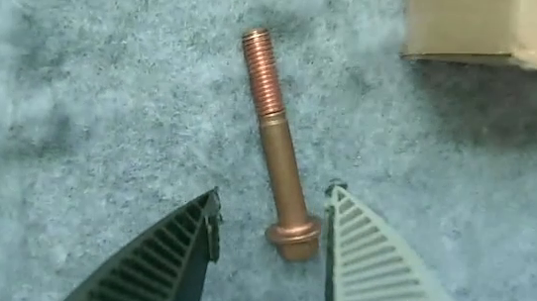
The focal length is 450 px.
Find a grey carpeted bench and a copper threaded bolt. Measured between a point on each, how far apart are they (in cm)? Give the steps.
Grey carpeted bench: at (66, 50), depth ≈ 13.6 cm
Copper threaded bolt: at (275, 134), depth ≈ 14.4 cm
Gap in the image plane ≈ 6.9 cm
Depth gap = 14.4 − 13.6 = 0.8 cm
Total distance = √(gap in the image plane² + depth gap²) = √(6.9² + 0.8²) = 6.9 cm
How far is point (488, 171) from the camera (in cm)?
16.9
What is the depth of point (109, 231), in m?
0.15
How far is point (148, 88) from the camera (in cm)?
14.2
